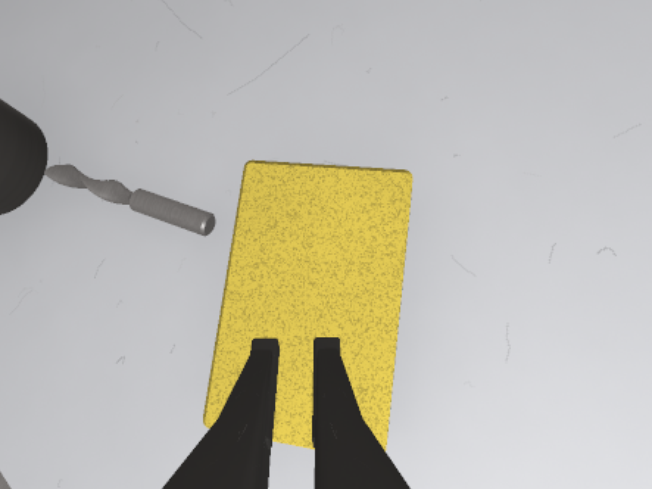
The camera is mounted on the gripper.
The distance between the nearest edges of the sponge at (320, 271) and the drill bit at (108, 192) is 20 mm.
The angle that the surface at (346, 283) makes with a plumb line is 90°.
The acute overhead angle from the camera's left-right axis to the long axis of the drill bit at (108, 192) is 20°.
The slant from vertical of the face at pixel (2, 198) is 6°.
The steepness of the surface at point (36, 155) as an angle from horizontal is 83°.
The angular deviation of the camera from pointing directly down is 14°.
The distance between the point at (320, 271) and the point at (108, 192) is 122 mm.
